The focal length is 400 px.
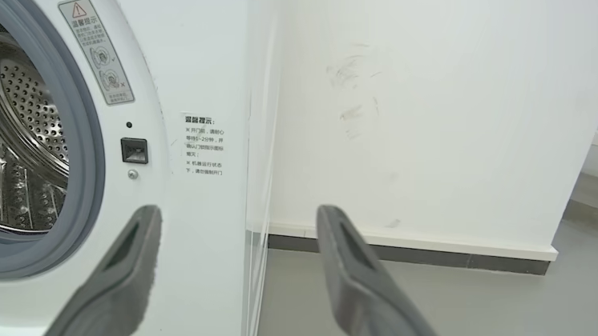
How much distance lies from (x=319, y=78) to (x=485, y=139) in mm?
377

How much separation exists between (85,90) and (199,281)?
0.633 ft

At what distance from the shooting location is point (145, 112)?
1.006 ft

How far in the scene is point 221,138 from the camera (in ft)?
0.967

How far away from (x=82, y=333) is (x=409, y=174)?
935mm

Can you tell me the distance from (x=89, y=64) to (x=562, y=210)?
40.07 inches

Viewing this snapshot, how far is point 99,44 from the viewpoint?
0.287 m

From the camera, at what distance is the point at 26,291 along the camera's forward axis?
0.386 metres

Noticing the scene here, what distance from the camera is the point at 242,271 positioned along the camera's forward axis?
13.54 inches

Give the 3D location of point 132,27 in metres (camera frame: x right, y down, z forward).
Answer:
(-0.115, -0.098, 0.264)

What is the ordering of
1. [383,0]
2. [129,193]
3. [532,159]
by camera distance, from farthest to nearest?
[532,159] > [383,0] > [129,193]

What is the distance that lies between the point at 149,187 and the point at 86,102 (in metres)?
0.088

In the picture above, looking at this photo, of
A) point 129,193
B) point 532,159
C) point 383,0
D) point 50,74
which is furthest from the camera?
point 532,159

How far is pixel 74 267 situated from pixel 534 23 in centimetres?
89.4

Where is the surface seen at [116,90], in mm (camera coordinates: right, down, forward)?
(-146, -63, 301)

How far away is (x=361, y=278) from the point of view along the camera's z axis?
8.8 centimetres

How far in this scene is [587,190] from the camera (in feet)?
4.634

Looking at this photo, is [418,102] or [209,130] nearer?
[209,130]

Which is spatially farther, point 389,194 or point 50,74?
point 389,194

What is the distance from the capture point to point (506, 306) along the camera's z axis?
92.5 cm

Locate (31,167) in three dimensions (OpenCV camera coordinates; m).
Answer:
(-0.436, -0.003, 0.583)

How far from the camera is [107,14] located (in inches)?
10.88

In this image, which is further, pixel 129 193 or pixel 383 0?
pixel 383 0
